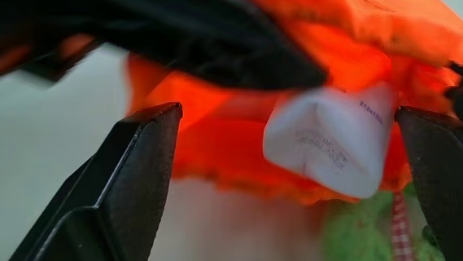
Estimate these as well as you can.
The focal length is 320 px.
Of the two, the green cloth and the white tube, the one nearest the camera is the white tube.
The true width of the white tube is 0.04 metres.
